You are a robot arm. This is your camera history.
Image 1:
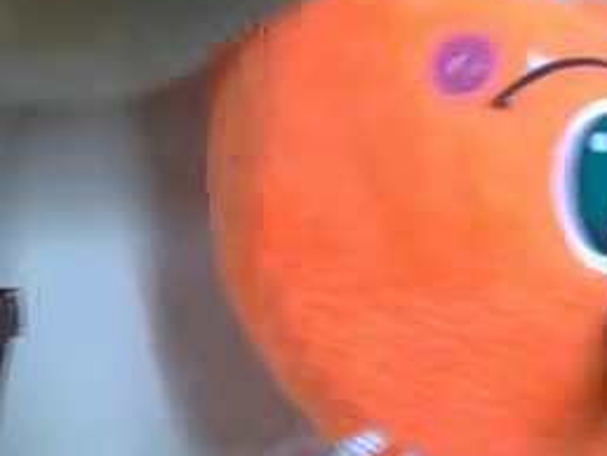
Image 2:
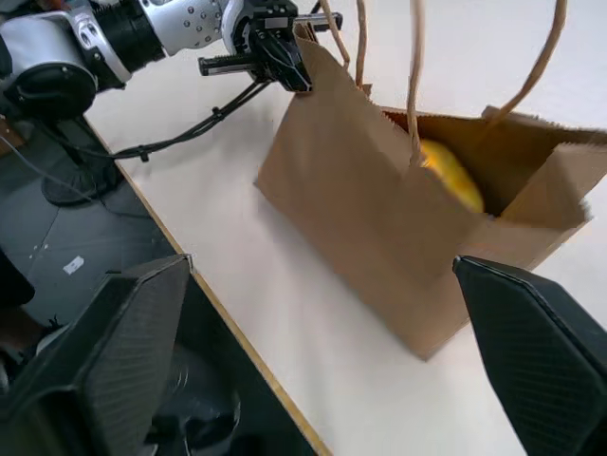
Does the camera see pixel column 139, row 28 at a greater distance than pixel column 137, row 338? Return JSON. {"result": true}
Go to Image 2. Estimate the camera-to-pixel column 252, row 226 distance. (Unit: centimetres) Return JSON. {"result_cm": 34.3}
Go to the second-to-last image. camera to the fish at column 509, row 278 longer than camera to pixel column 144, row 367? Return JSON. {"result": false}
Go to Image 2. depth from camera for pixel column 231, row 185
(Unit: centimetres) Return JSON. {"result_cm": 37.7}
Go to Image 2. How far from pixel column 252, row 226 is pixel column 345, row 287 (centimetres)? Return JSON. {"result_cm": 10.7}
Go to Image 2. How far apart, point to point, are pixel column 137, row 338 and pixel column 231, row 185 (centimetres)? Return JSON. {"result_cm": 31.8}
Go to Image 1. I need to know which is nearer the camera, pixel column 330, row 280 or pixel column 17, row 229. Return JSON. {"result": "pixel column 330, row 280"}
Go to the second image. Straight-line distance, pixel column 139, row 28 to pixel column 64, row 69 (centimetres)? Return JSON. {"result_cm": 7.0}
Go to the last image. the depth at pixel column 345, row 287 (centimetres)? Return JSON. {"result_cm": 28.7}
